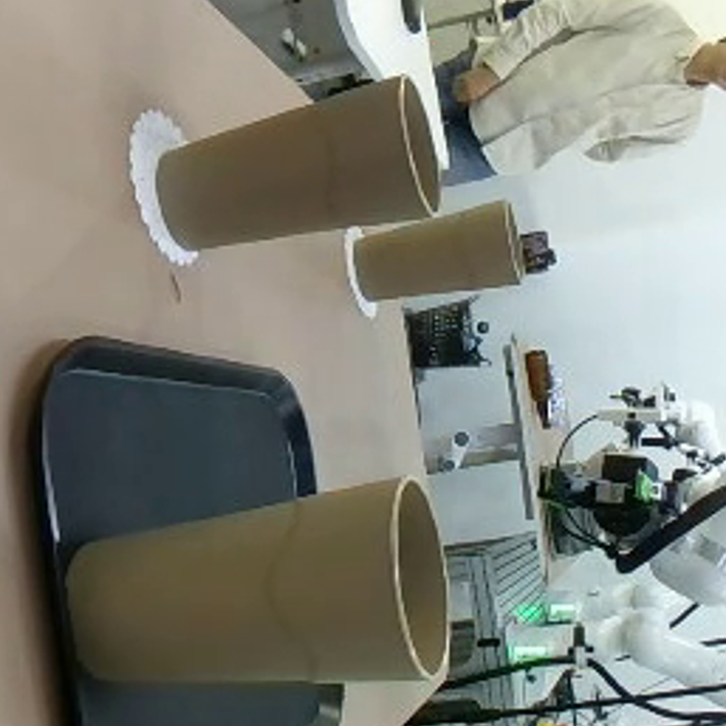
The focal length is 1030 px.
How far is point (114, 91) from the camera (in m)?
0.547
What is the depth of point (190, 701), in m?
0.537
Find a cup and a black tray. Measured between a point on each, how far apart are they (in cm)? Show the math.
Cup: pixel (323, 586), depth ~ 38.3 cm
Black tray: pixel (148, 436), depth ~ 53.4 cm
Offset across the image ~ 12.2 cm
Depth offset = 53.4 - 38.3 = 15.1 cm
Distance = sqrt(offset across the image**2 + depth offset**2) = sqrt(12.2**2 + 15.1**2) = 19.4 cm
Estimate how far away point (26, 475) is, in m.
0.426
